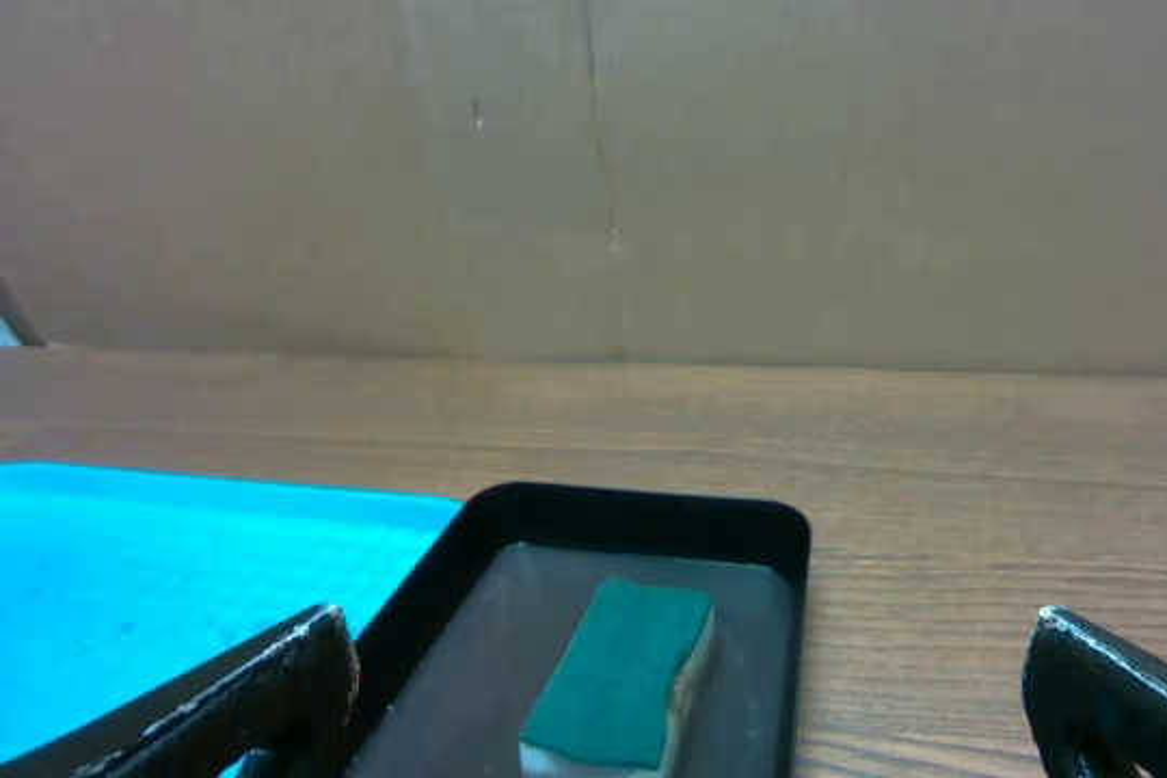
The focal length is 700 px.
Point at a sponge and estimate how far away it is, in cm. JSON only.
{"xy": [612, 712], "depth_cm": 26.7}
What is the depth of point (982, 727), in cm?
29.0
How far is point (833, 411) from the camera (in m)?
0.551
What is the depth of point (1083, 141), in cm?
51.5
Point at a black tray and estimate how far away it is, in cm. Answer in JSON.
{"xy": [463, 640], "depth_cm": 34.4}
